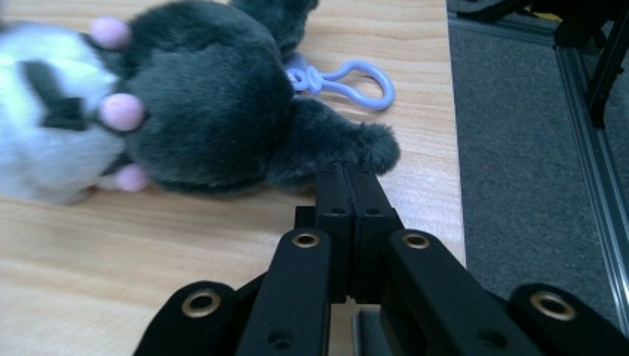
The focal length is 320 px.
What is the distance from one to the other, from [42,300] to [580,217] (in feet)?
3.168

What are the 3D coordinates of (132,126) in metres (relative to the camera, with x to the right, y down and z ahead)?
(-0.054, -0.015, 0.095)

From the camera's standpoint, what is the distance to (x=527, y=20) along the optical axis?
3.443 feet

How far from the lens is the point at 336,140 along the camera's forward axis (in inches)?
3.95

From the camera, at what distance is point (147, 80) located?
0.314 feet

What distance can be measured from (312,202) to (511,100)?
97.8 centimetres

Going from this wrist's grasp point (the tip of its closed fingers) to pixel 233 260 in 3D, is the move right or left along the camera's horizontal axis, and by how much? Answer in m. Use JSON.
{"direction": "left", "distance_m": 0.038}

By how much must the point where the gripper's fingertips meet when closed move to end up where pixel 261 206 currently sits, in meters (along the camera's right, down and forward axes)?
(-0.029, 0.005, 0.014)

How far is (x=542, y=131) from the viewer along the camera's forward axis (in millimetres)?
856

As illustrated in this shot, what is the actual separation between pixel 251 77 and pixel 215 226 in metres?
0.056

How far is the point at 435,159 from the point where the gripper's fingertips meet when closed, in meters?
0.051

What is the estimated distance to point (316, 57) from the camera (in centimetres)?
16.3

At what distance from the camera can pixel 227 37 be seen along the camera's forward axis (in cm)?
10.1

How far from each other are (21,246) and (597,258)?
0.956 m

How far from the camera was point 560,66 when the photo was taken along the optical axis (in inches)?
37.81

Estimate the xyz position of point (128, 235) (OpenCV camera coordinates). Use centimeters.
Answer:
(-7.0, 2.2, 12.1)

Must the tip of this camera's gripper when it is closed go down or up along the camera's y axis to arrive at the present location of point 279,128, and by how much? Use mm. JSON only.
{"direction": "up", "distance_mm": 21}

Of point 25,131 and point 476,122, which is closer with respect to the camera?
point 25,131

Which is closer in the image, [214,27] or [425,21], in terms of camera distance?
[214,27]

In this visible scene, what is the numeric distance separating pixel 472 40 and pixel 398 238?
113.8 cm

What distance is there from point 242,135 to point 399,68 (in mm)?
96

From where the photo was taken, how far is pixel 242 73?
10.0cm

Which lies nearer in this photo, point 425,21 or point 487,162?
point 425,21

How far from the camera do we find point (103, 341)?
0.351 feet

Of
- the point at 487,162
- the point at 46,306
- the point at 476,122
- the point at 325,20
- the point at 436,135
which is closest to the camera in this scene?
the point at 46,306

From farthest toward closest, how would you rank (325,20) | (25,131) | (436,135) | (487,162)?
1. (487,162)
2. (325,20)
3. (436,135)
4. (25,131)

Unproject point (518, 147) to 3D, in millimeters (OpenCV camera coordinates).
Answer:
(530, -78, 831)
